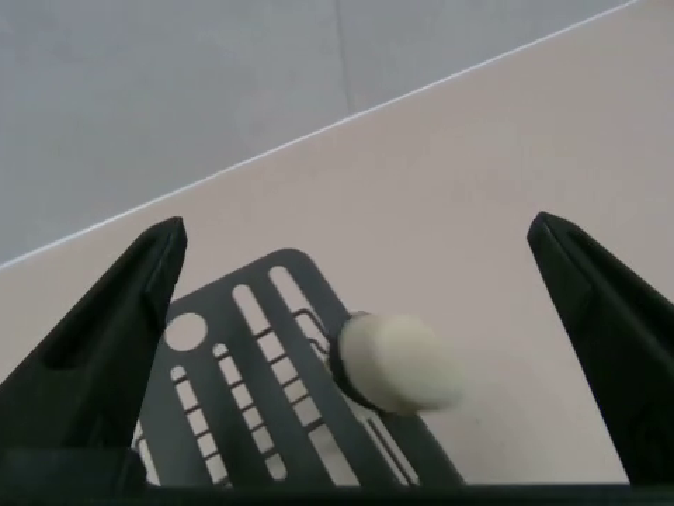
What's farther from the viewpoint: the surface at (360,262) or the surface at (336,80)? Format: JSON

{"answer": "surface at (336,80)"}

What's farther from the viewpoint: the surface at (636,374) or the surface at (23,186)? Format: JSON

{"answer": "surface at (23,186)"}

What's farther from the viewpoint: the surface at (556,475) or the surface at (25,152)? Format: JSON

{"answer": "surface at (25,152)"}

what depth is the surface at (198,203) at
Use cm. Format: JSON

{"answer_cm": 59.8}

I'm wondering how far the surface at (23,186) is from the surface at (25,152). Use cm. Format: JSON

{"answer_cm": 4.1}

